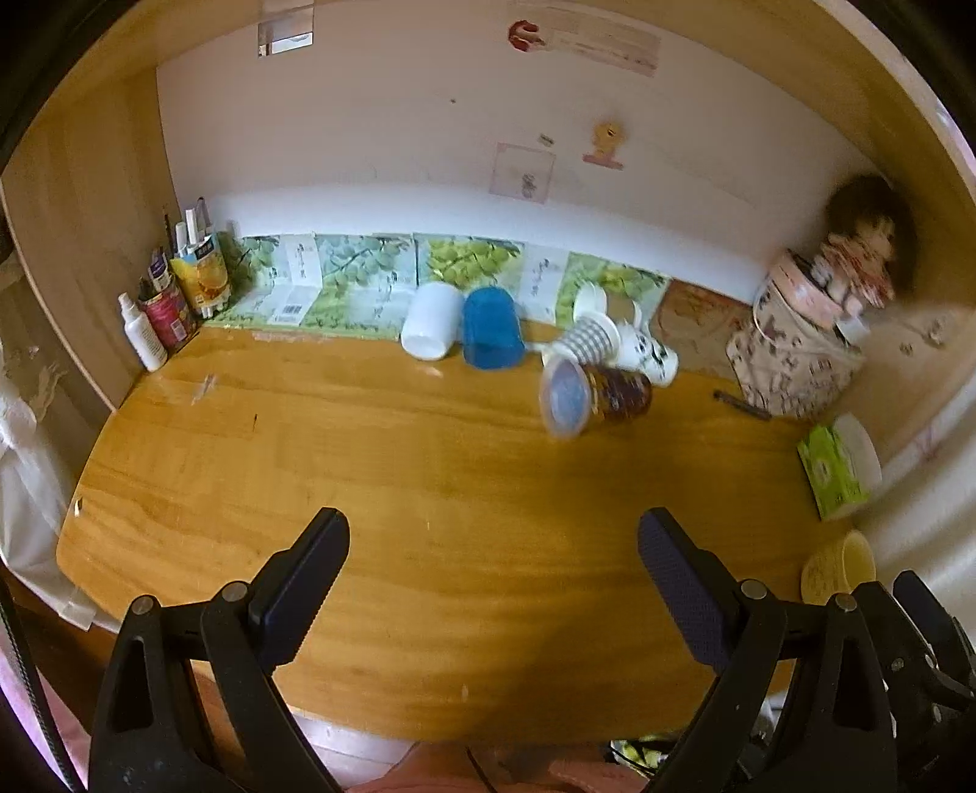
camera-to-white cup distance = 428 millimetres
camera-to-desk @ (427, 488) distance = 357 millimetres
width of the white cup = 67 millimetres
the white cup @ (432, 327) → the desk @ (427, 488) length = 187 millimetres
